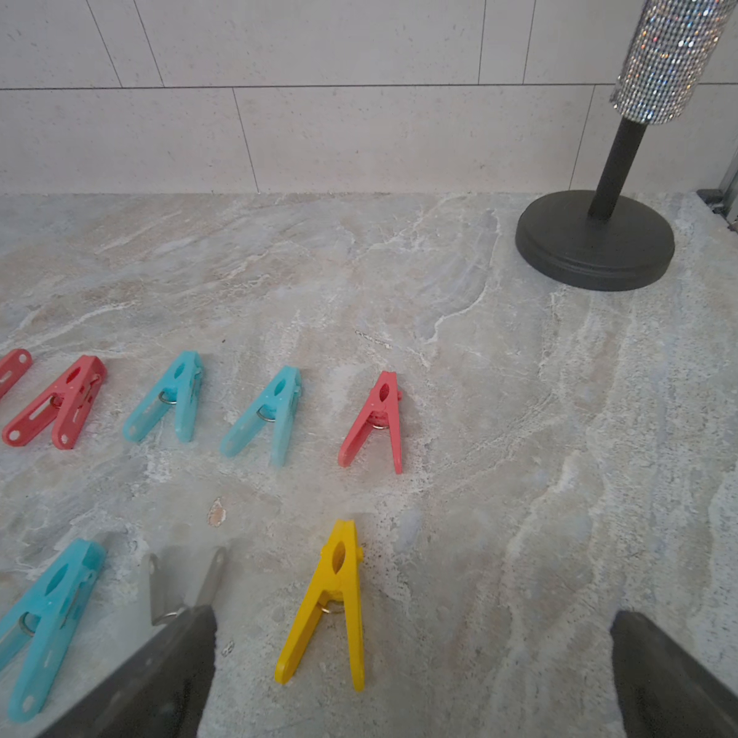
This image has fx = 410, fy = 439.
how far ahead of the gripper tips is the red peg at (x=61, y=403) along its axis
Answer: About 12.8 cm along the axis.
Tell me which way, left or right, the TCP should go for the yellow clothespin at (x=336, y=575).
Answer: Pretty sure it's left.
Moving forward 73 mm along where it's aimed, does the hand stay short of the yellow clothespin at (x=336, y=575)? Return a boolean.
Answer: False
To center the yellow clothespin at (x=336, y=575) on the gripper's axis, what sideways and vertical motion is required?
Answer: Go 3.0 cm to the left and 4.3 cm down.
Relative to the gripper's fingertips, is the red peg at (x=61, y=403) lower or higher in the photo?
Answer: In the photo, the red peg at (x=61, y=403) appears higher than the gripper's fingertips.
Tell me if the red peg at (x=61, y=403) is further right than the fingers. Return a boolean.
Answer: False
